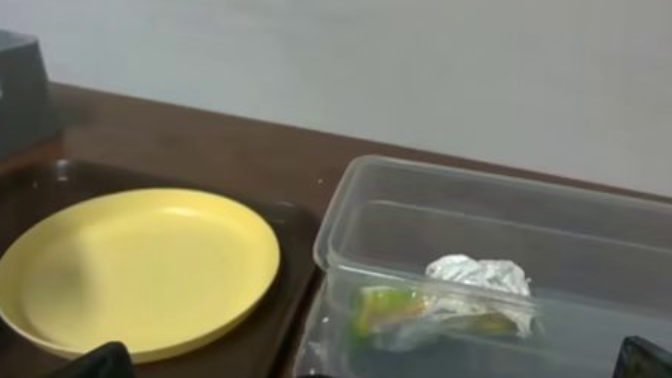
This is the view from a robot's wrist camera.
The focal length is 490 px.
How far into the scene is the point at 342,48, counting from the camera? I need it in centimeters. 58.8 centimeters
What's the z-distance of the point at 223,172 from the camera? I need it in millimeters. 519 millimeters
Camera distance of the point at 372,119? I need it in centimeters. 61.8 centimeters
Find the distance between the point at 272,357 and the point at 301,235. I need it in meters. 0.137 meters
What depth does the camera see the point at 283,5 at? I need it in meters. 0.583 meters
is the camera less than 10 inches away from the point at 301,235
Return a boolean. false
